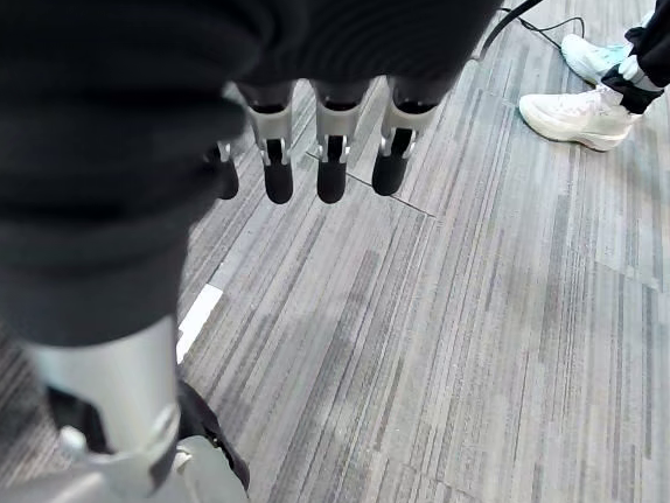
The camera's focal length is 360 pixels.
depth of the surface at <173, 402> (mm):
101
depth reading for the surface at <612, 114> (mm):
843
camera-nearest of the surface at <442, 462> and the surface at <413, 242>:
surface at <442, 462>
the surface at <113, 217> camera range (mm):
61
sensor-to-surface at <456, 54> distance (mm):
85
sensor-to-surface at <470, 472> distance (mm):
508
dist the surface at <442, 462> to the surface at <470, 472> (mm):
43
